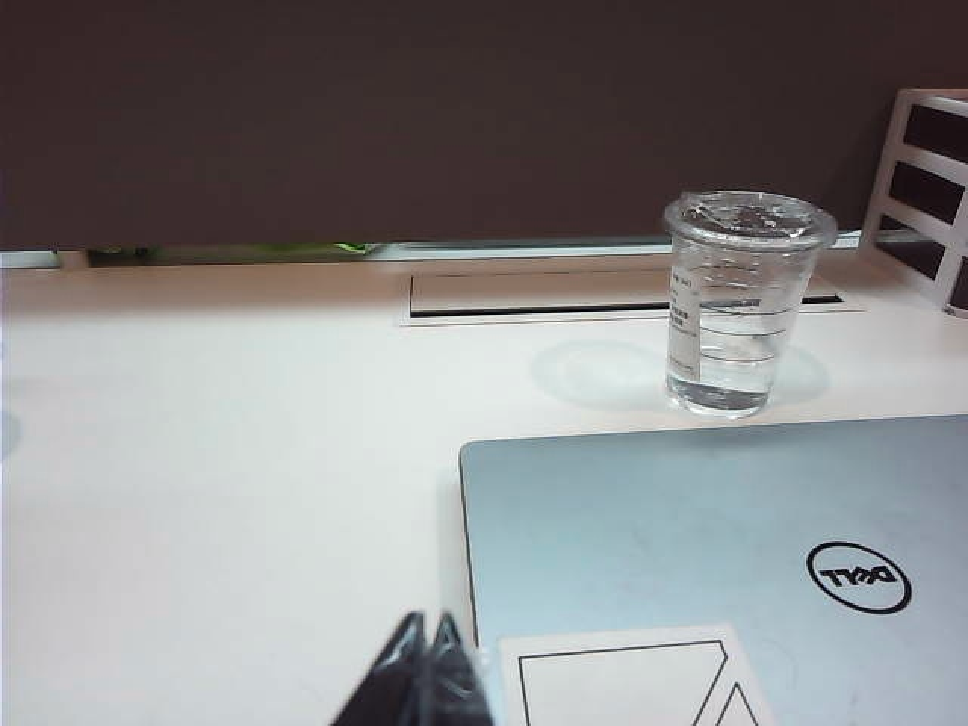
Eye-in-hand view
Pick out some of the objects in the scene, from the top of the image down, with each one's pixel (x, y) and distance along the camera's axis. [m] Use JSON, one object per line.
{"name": "clear plastic cup", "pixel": [744, 262], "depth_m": 0.373}
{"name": "silver laptop", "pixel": [835, 555], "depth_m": 0.298}

